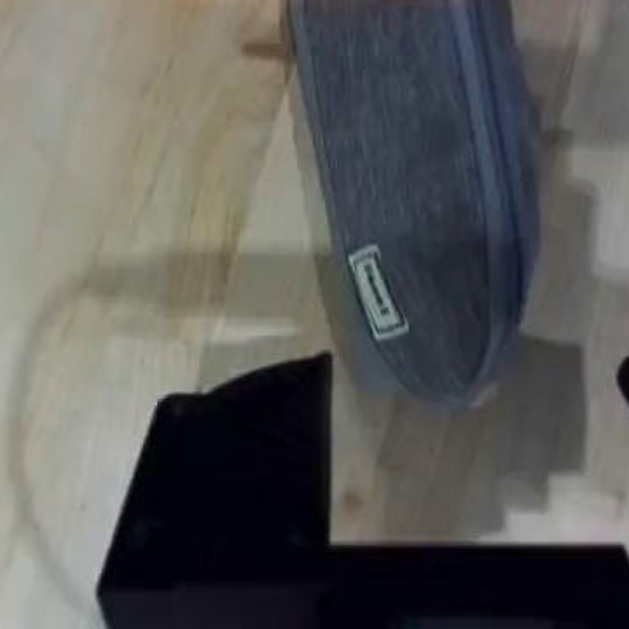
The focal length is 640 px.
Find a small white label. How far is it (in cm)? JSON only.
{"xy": [383, 313], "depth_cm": 26.4}
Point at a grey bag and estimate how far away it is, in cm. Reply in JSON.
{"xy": [418, 107], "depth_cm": 24.2}
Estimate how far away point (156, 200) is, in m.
0.305
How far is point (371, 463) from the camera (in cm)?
30.2
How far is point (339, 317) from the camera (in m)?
0.307
